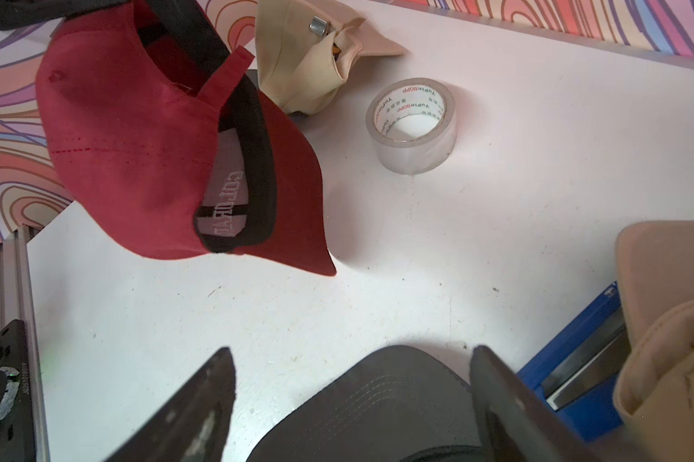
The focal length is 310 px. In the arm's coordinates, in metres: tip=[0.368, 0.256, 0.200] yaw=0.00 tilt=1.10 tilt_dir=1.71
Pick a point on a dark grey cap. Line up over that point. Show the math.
Dark grey cap: pixel (382, 403)
Going straight down, the gripper lands at: (418, 399)
Gap right in the picture ≈ -0.028 m
Gap up in the picture ≈ -0.002 m
Picture right, in the arm's axes = (cos(yaw), sin(yaw)) = (cos(0.00), sin(0.00)) = (1.000, 0.000)
Picture up, in the arm's axes = (-sin(yaw), cos(yaw)) = (0.000, 1.000)
Move = gap right × picture right + gap up × picture up = -0.028 × (1.000, 0.000) + (-0.002) × (0.000, 1.000) = (-0.028, -0.002) m
Goal = tip + move = (0.368, 0.256) + (-0.028, -0.002) = (0.340, 0.254) m
Length of the move = √((-0.028)² + (-0.002)²) = 0.028 m
Lined up before moving (within 0.02 m)? 0.028 ≥ 0.02, so no
